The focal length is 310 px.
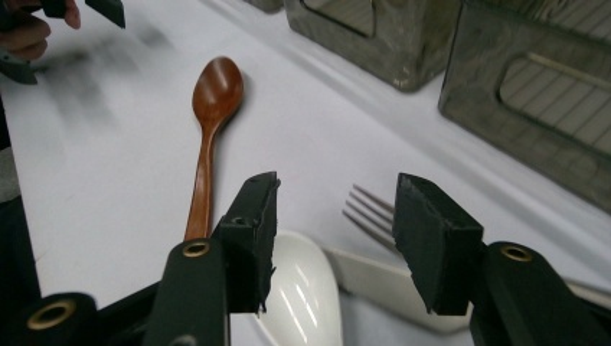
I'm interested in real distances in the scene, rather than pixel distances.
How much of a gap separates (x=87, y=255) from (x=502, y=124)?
0.847 ft

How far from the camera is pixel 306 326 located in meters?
0.137

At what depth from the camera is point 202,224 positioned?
185mm

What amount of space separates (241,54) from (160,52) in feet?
0.308

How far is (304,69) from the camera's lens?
258 mm

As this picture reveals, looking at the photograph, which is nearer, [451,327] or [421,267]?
[421,267]

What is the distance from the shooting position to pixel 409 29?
0.184m

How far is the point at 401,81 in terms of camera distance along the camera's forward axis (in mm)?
217

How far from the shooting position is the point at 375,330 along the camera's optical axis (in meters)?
0.143

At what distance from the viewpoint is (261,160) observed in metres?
0.212

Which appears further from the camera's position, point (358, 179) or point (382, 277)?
point (358, 179)

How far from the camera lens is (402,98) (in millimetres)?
220

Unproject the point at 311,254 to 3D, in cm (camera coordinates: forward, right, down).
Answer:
(15.1, 0.3, 3.9)

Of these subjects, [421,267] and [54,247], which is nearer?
[421,267]

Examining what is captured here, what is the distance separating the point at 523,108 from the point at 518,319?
0.188 meters

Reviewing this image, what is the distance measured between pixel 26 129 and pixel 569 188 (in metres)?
0.416

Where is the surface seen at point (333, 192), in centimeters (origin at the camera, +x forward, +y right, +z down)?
(18.8, 1.7, 1.2)

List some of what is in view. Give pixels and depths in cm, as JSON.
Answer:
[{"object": "white spoon", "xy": [303, 296], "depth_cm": 14.3}, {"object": "fork", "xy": [371, 212], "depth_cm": 17.6}]
